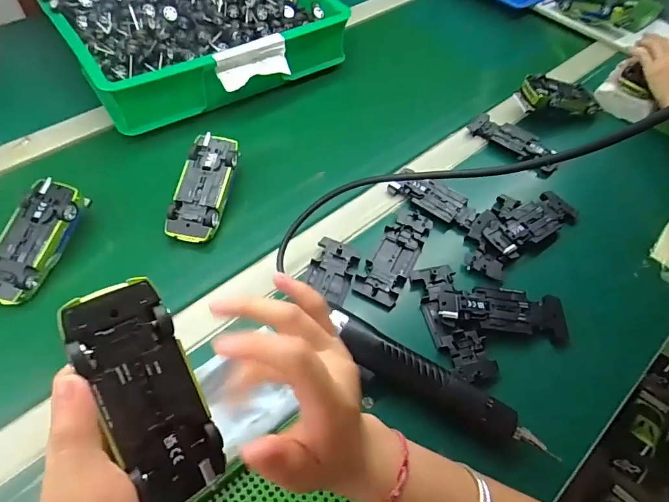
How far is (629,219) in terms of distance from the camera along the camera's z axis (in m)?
0.51

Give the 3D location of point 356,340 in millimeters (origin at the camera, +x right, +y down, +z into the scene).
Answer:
(19, 78, 381)

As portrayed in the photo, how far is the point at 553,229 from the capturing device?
0.50 meters

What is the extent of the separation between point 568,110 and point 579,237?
0.634ft

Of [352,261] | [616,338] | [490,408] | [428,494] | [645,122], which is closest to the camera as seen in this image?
[645,122]

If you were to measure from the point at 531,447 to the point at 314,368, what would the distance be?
25.4 centimetres

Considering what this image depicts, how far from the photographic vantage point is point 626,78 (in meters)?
0.64

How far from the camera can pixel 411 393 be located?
1.232ft

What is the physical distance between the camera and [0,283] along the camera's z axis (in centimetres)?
42.5

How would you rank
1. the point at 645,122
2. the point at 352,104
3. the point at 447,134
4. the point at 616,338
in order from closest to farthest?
the point at 645,122
the point at 616,338
the point at 447,134
the point at 352,104

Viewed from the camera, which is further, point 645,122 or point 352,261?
point 352,261

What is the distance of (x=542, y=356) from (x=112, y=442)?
1.276ft

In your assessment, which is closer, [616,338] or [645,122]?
[645,122]

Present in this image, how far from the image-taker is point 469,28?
1.02 m

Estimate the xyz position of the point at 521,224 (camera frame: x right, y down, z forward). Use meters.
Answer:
(0.214, -0.030, 0.500)

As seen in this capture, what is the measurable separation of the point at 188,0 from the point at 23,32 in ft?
1.11

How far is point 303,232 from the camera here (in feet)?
1.65

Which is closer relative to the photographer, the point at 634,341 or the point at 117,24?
the point at 634,341

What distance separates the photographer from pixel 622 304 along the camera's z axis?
515 mm

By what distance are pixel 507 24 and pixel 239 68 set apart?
0.65 meters

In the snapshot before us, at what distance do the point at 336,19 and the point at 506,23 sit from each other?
0.50 m

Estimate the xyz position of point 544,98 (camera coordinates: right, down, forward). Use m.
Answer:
(0.288, -0.209, 0.602)

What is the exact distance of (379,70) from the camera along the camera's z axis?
2.545 feet
